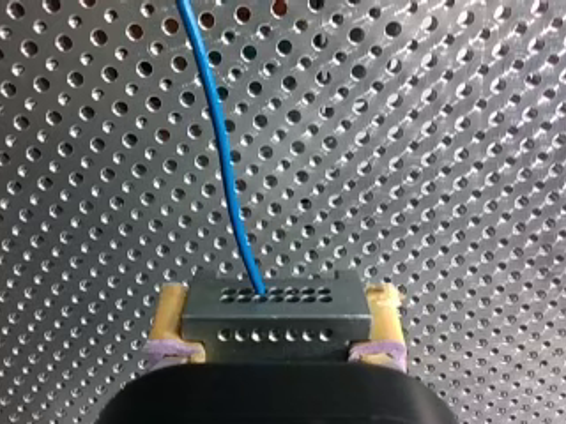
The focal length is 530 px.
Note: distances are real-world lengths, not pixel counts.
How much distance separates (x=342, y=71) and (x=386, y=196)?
8.7 centimetres

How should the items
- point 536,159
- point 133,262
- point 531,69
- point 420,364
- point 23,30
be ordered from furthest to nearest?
point 420,364
point 133,262
point 536,159
point 531,69
point 23,30

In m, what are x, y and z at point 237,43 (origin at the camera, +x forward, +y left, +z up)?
(0.300, 0.025, 0.094)

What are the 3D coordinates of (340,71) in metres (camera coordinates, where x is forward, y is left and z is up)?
(0.309, -0.033, 0.081)

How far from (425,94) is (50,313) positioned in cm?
29.7

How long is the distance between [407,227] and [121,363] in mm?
240

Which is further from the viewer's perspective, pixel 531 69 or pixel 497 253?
pixel 497 253

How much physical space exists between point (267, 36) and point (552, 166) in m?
0.197

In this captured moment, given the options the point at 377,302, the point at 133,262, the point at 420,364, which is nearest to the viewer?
the point at 377,302

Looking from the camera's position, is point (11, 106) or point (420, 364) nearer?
point (11, 106)

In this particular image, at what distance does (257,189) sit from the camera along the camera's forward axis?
1.122 ft

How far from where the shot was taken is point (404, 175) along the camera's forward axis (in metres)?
0.341

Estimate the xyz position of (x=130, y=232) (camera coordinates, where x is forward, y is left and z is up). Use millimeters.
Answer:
(355, 103, -14)

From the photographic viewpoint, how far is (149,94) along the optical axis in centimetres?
31.1

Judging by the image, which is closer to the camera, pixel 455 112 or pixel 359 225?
pixel 455 112

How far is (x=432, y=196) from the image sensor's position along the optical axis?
1.146ft

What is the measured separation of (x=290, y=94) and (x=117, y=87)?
10.0cm

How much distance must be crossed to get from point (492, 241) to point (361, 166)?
10.7 centimetres

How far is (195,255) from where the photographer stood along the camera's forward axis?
14.31 inches

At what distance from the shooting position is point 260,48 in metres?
0.301

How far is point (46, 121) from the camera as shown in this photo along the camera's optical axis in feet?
1.035

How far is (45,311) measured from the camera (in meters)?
0.382

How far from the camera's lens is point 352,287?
12.1 cm
